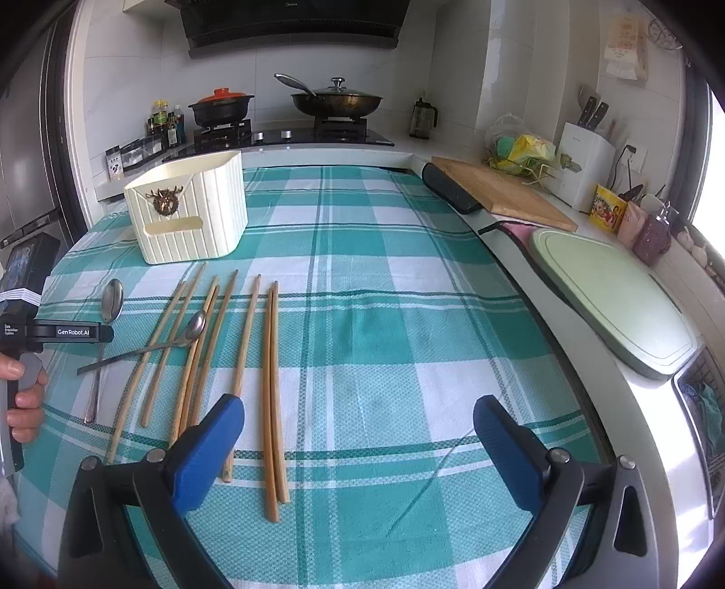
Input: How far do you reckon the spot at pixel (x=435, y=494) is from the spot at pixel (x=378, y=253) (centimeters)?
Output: 29.8 cm.
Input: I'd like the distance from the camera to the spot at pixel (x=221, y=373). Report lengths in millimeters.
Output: 219 mm.
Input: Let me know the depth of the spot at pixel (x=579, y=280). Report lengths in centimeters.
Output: 23.9 cm.
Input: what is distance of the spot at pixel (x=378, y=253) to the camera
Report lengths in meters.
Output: 0.372 m.
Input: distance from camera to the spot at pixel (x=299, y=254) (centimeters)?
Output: 35.9 cm.
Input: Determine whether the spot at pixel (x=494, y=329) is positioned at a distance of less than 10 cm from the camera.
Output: No.
